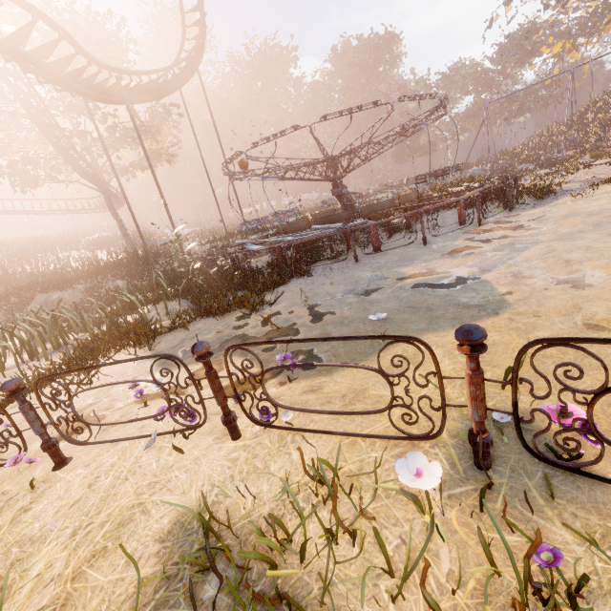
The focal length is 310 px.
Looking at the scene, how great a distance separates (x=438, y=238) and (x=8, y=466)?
32.3 ft

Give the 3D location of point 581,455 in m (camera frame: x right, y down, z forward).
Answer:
(1.62, 0.88, 1.80)

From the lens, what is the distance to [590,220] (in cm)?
663

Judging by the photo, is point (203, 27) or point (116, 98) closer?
point (116, 98)

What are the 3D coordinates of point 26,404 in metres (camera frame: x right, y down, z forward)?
(-2.70, 0.96, 2.96)

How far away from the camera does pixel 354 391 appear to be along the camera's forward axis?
10.2 ft

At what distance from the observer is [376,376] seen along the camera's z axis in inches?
128

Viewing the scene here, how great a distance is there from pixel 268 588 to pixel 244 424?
1.45 metres

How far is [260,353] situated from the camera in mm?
4598

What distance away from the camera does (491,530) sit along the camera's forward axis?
64.2 inches

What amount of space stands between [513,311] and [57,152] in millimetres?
28686

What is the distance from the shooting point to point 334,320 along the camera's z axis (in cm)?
506

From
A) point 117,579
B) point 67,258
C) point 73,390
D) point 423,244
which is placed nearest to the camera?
point 117,579

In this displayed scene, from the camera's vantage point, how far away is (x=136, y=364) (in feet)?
18.0

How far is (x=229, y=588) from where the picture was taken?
1.60 metres

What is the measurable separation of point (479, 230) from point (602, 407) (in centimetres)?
769

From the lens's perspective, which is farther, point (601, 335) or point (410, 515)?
point (601, 335)

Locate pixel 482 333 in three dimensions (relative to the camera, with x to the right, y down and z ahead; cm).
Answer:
(94, 15, 162)

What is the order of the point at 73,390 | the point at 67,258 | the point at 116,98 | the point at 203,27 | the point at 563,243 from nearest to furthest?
the point at 73,390
the point at 563,243
the point at 116,98
the point at 203,27
the point at 67,258

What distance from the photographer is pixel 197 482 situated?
246 cm

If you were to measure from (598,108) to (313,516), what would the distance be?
146 ft

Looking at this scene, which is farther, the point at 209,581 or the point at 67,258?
the point at 67,258

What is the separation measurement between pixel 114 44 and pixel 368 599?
35890mm
